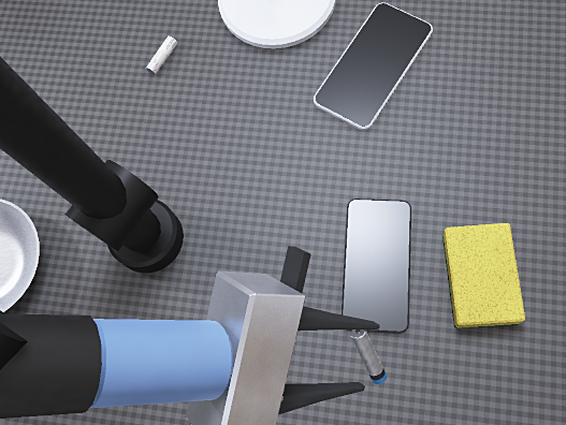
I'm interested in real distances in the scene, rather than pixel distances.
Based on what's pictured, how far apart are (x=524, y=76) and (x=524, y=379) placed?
0.34m

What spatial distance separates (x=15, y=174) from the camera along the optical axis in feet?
2.60

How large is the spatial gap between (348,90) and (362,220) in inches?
6.30

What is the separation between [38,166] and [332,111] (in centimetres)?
36.9

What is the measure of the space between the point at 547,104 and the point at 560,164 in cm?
7.4

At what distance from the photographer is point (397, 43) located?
0.78 m

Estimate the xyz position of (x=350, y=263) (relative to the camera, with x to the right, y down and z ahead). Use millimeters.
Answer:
(72, 54, 703)

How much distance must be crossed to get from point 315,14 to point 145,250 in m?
0.35

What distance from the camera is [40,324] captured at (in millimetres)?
297

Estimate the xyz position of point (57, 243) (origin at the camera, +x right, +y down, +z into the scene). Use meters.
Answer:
(-0.258, 0.035, 0.759)

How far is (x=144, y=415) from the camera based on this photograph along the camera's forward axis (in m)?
0.69

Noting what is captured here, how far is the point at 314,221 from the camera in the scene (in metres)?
0.73

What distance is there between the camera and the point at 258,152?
0.77 metres

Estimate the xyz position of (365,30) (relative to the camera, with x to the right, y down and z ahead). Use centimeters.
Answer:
(9.9, -21.9, 79.2)

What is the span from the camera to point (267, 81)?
794 millimetres

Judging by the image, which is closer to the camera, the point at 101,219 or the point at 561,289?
the point at 101,219

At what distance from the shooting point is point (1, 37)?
86.0 centimetres

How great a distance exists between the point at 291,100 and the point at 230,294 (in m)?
0.46

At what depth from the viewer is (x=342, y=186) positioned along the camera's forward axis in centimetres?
74.1
